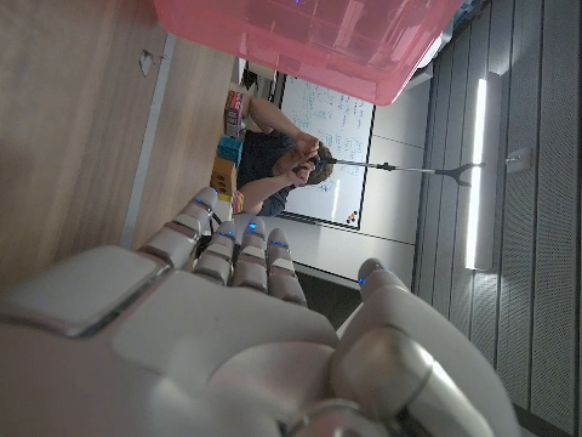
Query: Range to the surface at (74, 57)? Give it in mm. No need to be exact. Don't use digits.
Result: One hundred forty-three millimetres
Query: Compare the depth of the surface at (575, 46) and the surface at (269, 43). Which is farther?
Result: The surface at (575, 46)
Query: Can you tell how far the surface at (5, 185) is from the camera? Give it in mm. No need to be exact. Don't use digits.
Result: One hundred eighteen millimetres
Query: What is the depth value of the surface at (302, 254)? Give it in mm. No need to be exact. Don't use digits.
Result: Two thousand two hundred seventeen millimetres
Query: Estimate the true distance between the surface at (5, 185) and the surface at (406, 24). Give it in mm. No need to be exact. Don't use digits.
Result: Two hundred twenty-eight millimetres
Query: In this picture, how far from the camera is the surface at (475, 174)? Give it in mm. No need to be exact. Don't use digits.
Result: One thousand six hundred eighty-four millimetres
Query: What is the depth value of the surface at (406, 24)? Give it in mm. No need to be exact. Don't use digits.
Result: One hundred seventy-six millimetres
